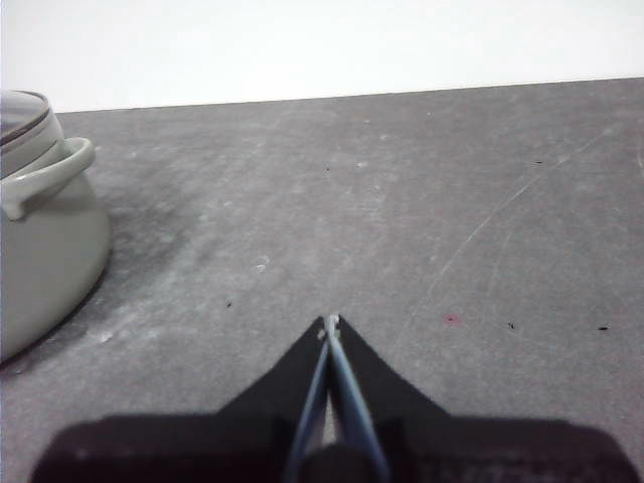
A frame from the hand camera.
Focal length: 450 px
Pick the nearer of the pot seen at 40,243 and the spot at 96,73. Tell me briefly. The pot seen at 40,243 is nearer the lens.
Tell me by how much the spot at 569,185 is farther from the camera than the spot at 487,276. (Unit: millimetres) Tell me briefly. It's 94 mm deeper.
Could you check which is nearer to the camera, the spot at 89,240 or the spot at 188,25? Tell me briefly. Should be the spot at 89,240.
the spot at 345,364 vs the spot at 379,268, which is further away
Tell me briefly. The spot at 379,268 is further.
